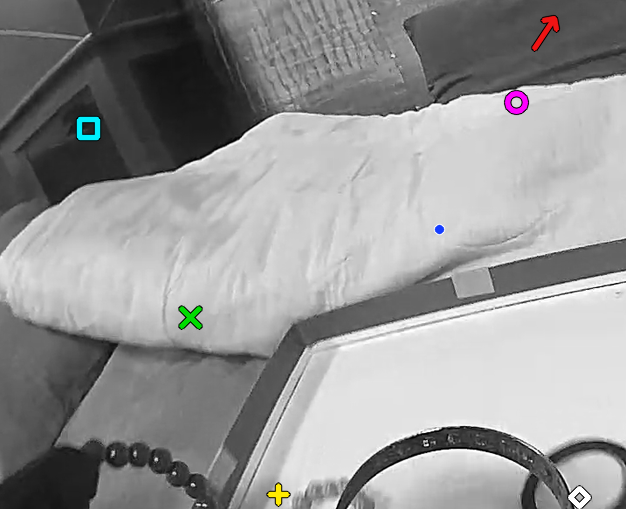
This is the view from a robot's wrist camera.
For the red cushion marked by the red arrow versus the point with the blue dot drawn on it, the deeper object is the red cushion marked by the red arrow.
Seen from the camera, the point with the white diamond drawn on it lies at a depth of 179 mm.
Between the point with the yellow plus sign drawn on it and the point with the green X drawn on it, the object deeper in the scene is the point with the green X drawn on it.
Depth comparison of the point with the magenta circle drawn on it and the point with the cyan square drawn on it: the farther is the point with the cyan square drawn on it.
